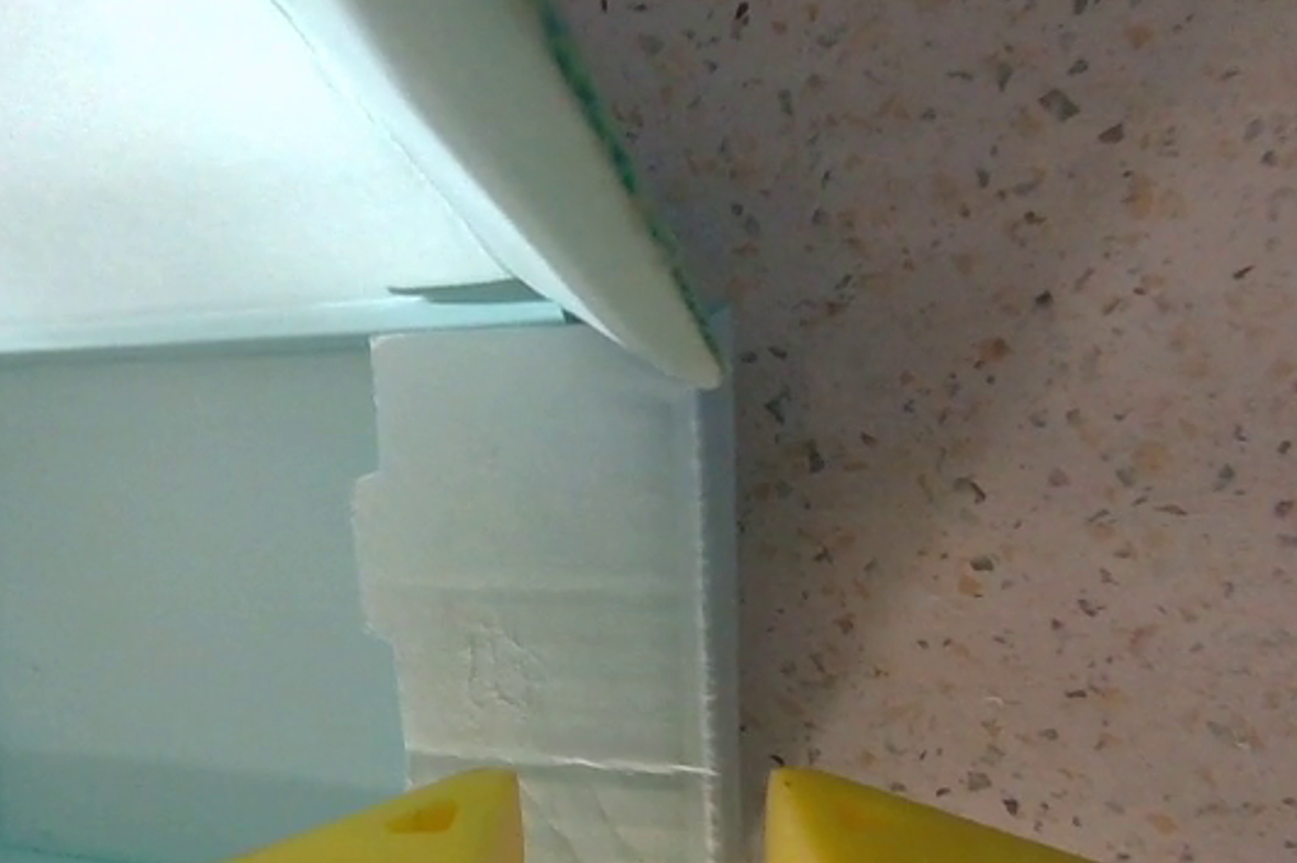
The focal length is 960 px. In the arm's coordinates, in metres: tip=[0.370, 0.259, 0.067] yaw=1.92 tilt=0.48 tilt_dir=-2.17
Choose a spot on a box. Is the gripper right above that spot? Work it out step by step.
Box: at (291, 430)
Going straight down, the gripper lands at: (670, 775)
Gap right in the picture ≈ -0.075 m
Gap up in the picture ≈ 0.036 m
Picture right, in the arm's axes = (cos(yaw), sin(yaw)) = (cos(1.92), sin(1.92)) = (-0.342, 0.940)
Picture up, in the arm's axes = (-sin(yaw), cos(yaw)) = (-0.940, -0.342)
Move = gap right × picture right + gap up × picture up = -0.075 × (-0.342, 0.940) + 0.036 × (-0.940, -0.342) = (-0.008, -0.083) m
Goal = tip + move = (0.370, 0.259) + (-0.008, -0.083) = (0.362, 0.176) m
Distance to move = √((-0.008)² + (-0.083)²) = 0.083 m
Lined up (within 0.02 m)? 0.083 ≥ 0.02, so no
